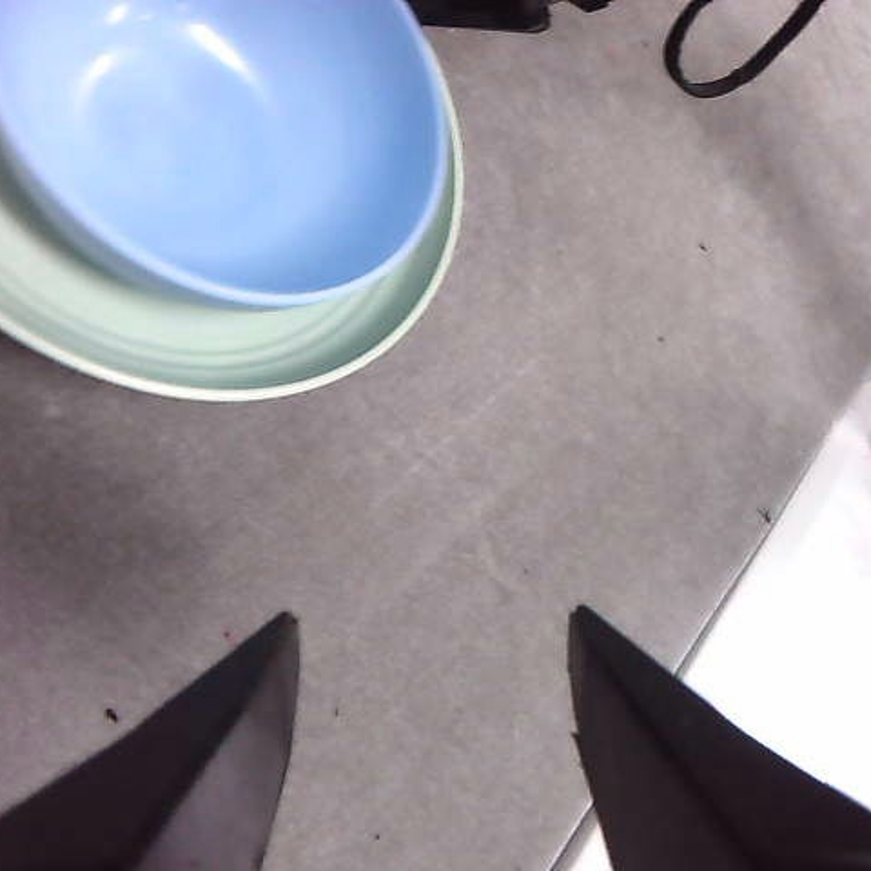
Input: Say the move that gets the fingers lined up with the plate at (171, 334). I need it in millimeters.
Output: Translate 96 mm to the left and 2 mm up.
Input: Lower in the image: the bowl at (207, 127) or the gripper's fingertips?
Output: The gripper's fingertips are lower in the image.
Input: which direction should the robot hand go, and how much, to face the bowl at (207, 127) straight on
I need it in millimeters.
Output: I'd say 93 mm to the left and 71 mm up.
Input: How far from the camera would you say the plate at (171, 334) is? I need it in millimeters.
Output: Around 296 mm.
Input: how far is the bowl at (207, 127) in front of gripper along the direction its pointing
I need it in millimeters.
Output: 251 mm more.
